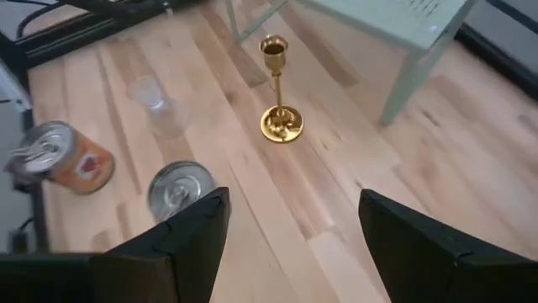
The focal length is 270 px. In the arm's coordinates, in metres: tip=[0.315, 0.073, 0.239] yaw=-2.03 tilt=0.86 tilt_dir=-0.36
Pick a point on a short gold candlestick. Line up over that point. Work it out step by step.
Short gold candlestick: at (279, 118)
Going straight down, the gripper lands at: (303, 266)
Offset right in the image ~ -0.025 m
Offset up in the image ~ 0.213 m
Image right, in the arm's axes = (cos(yaw), sin(yaw)) = (cos(-2.03), sin(-2.03)) = (-0.443, -0.896)
Image up, in the arm's axes = (-sin(yaw), cos(yaw)) = (0.896, -0.443)
Move = offset right * image right + offset up * image up = -0.025 * (-0.443, -0.896) + 0.213 * (0.896, -0.443) = (0.202, -0.072) m
Target = tip + move = (0.315, 0.073) + (0.202, -0.072) = (0.517, 0.001) m
Length of the move = sqrt(0.202**2 + (-0.072)**2) = 0.214 m
Lined up already (within 0.02 m)? 0.214 >= 0.02, so no
